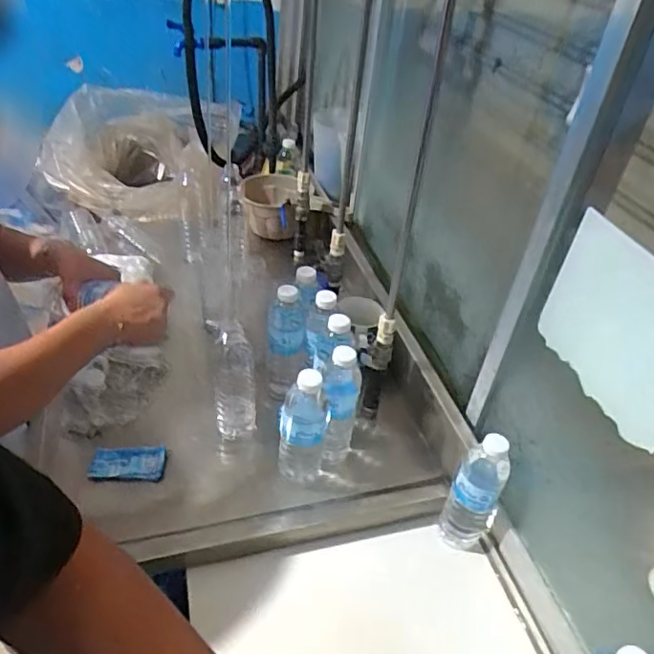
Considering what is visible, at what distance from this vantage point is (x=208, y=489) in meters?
0.811

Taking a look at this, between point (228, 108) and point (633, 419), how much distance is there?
1.306 metres

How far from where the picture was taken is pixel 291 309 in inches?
34.19

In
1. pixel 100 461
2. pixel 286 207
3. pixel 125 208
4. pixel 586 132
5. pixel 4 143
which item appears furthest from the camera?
pixel 4 143

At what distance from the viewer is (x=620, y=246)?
52.2 cm

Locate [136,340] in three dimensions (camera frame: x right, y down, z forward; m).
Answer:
(-0.246, 0.018, 0.718)

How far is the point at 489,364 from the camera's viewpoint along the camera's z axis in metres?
0.757

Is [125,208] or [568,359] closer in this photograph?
[568,359]

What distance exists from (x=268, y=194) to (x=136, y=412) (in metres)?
0.633

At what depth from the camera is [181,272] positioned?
1.209m

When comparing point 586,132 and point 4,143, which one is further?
point 4,143

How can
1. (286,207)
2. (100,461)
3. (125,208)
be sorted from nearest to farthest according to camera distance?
(100,461) → (286,207) → (125,208)

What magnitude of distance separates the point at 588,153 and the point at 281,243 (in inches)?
29.59

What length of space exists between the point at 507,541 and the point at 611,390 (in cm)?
30.0

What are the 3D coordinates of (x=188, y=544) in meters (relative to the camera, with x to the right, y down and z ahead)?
(-0.178, 0.280, 0.718)

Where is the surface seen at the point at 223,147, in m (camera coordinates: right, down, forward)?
(-0.285, -0.493, 1.529)

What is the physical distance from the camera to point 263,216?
4.024 ft

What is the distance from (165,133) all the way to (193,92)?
0.165m

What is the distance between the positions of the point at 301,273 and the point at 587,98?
1.499 feet

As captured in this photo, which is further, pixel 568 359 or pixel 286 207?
pixel 286 207

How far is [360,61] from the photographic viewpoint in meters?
1.311

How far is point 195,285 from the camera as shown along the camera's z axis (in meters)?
1.203

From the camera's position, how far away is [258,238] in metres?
1.263
